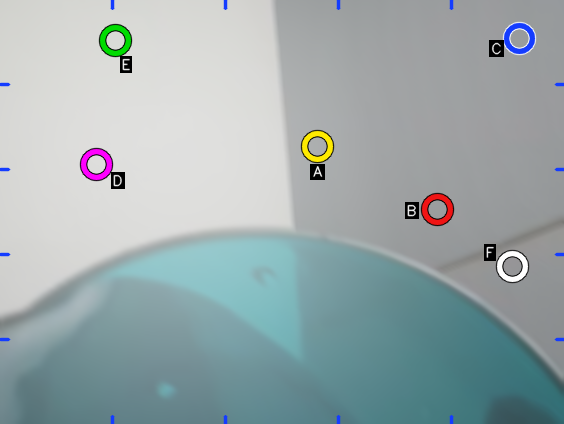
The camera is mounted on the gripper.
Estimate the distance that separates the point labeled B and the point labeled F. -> The 3D distance between the point labeled B and the point labeled F comes to 2.4 in.
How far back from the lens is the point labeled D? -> Along the camera's viewing axis, the point labeled D is 13.4 in out.
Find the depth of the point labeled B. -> Relative to the camera, the point labeled B sits at a depth of 20.3 in.
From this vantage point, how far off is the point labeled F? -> In this image, the depth of the point labeled F is roughly 18.7 in.
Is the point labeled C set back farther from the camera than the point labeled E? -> Yes
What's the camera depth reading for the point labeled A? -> The distance between the lens and the point labeled A is 23.3 in.
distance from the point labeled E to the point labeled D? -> Straight-line distance, the point labeled E to the point labeled D: 2.8 in.
